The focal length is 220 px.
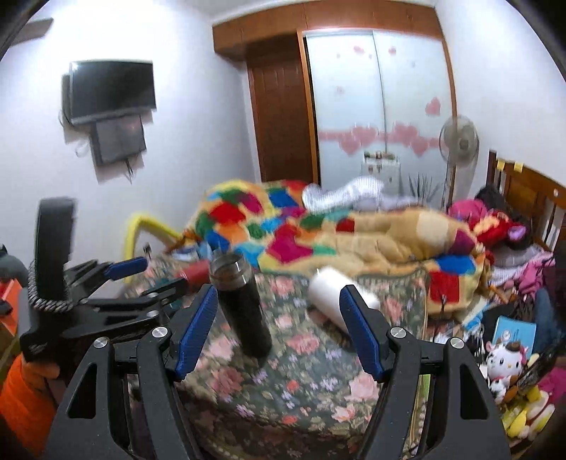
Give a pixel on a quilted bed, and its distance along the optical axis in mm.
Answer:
(336, 234), 851 mm

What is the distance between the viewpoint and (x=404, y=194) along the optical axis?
195.7 cm

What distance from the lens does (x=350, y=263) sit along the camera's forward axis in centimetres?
71.4

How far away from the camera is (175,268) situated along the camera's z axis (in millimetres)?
839

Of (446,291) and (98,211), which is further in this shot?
(98,211)

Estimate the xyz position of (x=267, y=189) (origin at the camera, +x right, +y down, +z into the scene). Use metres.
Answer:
(-0.052, -0.263, 1.281)

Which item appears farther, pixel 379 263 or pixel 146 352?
pixel 379 263

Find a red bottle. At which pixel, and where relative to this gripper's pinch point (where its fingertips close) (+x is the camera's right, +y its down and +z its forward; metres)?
[196,272], offset (-0.207, 0.065, 0.410)

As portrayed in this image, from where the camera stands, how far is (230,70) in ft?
7.354

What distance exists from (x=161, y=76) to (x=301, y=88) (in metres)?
1.758

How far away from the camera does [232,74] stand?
228.9 centimetres

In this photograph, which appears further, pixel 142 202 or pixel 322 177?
pixel 322 177

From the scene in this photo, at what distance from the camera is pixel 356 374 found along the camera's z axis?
0.973ft

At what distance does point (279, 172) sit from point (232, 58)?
181.3 centimetres

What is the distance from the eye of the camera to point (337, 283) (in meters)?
0.390

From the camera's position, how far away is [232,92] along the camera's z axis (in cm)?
236.6

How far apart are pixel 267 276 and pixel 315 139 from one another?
1.891 metres

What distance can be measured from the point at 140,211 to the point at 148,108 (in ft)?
2.569

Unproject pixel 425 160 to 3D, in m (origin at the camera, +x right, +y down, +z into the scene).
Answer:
(1.503, -0.742, 1.731)
